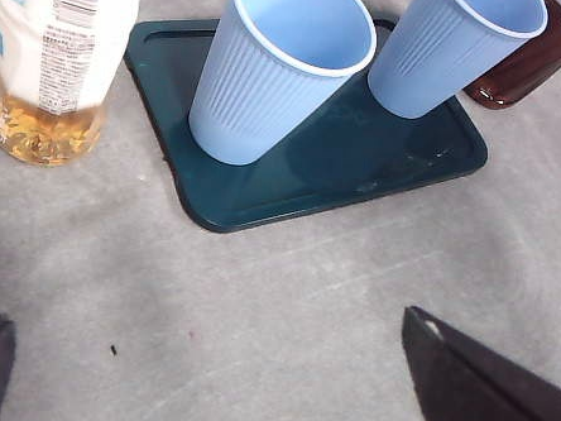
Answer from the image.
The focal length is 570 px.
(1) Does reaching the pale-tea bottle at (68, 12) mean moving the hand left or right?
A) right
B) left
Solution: B
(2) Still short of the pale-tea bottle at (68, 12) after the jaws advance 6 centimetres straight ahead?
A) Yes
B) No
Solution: A
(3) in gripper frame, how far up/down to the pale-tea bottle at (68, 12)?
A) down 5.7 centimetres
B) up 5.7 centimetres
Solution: B
